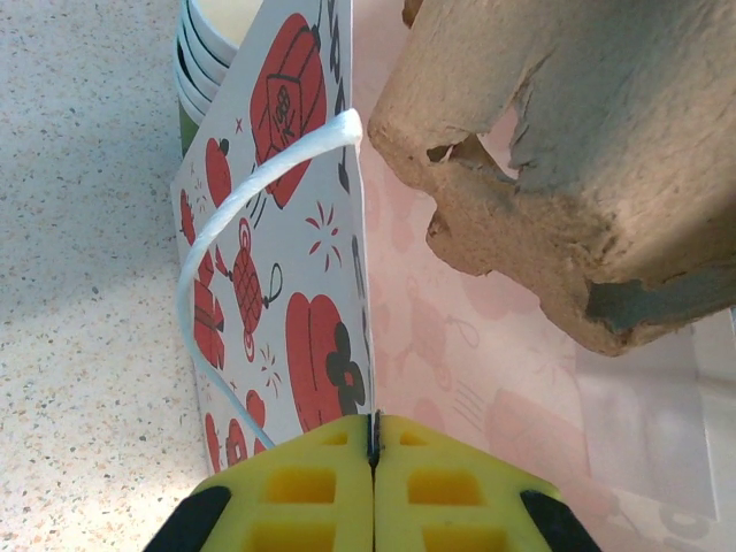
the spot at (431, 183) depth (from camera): 4in
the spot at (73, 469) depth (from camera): 11in
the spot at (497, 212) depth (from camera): 3in
